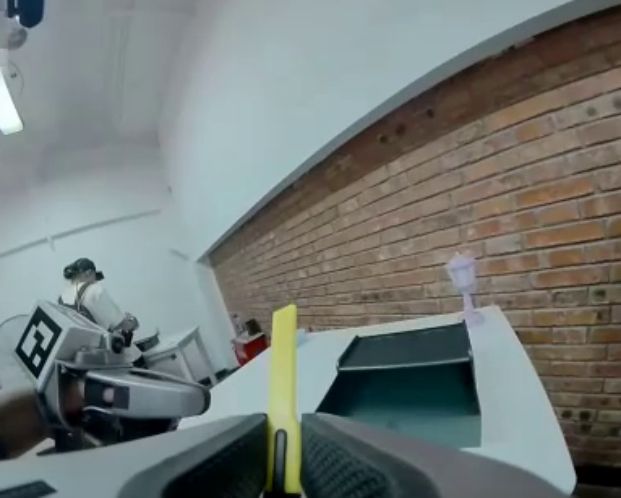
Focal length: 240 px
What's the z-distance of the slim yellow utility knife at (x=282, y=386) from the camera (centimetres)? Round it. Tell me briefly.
It's 10 cm away.
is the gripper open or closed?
closed on a yellow object
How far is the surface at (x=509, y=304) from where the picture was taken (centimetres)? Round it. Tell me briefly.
Roughly 64 cm.
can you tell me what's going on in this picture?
a gripper holds a slim yellow object over a white table with a dark green open box and a small pale lamp-shaped object, with a brick wall behind and a person wearing a headset off to the left.
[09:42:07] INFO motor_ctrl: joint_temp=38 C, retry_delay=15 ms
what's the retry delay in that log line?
15 ms
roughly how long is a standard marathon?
a marathon is about 42.2 kilometers, or 26.2 miles.
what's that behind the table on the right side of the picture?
a brick wall
